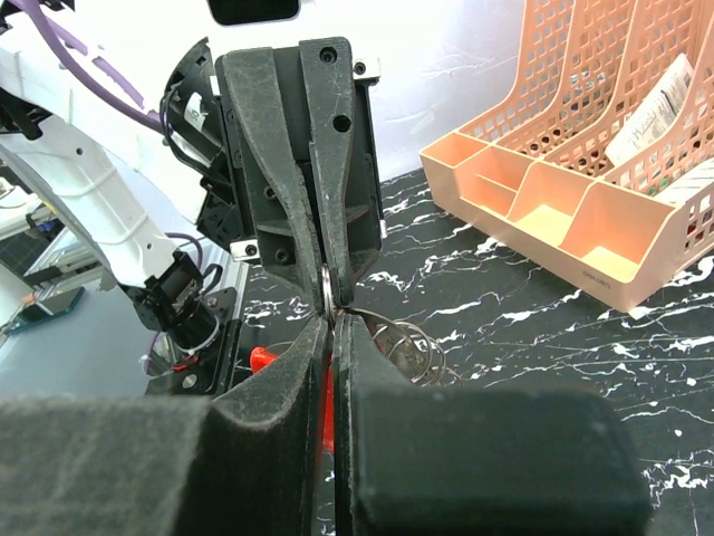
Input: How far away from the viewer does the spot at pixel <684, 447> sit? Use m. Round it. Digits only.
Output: 0.32
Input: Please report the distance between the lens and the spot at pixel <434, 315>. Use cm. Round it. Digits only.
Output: 50
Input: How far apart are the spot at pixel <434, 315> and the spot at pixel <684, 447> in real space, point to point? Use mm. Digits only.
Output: 251
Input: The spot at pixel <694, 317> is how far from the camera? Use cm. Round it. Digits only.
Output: 39
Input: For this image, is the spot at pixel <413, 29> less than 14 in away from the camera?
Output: nope
